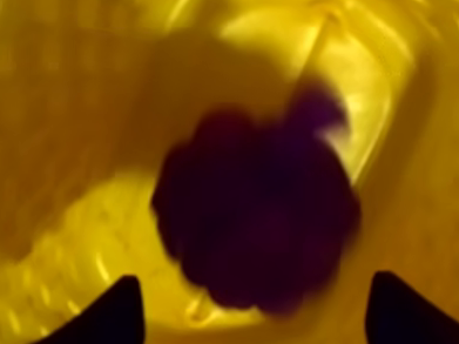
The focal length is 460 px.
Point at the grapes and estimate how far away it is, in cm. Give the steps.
Pixel: (257, 229)
Opposite edges: (161, 236), (350, 185)
Span in pixels = √((350 − 161)² + (236 − 185)²) = 196 px
Real span ≈ 9.3 cm
Distance = focal length × real span / span in pixels = 460 × 9.3 / 196 = 21.8 cm
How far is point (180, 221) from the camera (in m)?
0.208
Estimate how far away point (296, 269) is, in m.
0.216
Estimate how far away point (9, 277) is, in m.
0.157
